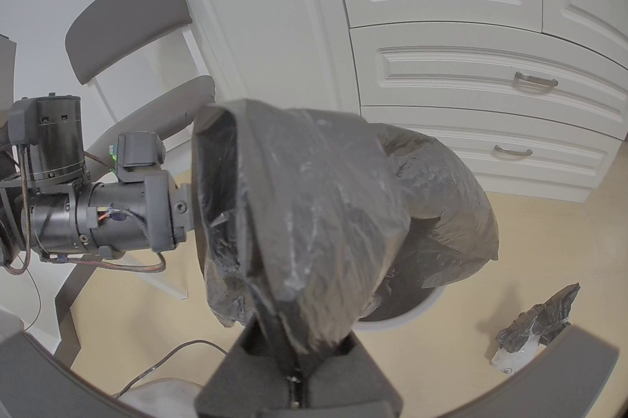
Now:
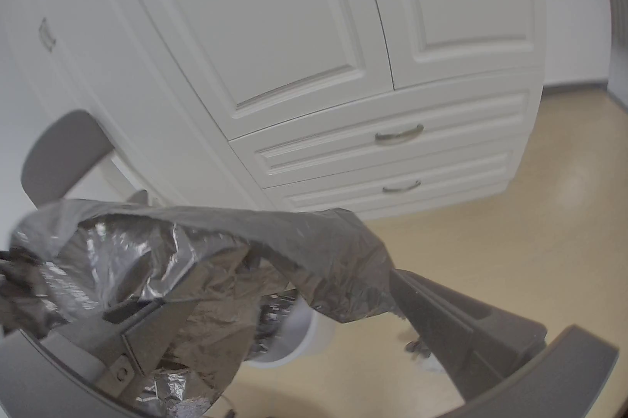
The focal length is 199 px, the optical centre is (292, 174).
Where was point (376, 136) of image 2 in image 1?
[516, 75]
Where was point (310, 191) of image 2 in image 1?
[417, 125]
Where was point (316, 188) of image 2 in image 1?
[426, 122]
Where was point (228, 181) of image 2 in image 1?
[322, 87]
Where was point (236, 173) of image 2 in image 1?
[337, 77]
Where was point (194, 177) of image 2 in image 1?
[278, 74]
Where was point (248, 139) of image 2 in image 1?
[376, 31]
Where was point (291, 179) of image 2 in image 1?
[404, 100]
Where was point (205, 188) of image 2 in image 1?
[285, 93]
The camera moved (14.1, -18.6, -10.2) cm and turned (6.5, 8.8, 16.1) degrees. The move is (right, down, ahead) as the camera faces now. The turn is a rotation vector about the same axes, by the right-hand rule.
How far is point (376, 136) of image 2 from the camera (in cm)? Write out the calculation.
In image 1: (516, 75)
Lens distortion: too large to triangulate
Depth by eye ≈ 41.6 cm
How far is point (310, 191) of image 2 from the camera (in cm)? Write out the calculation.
In image 1: (417, 125)
Lens distortion: too large to triangulate
Depth by eye ≈ 57.9 cm
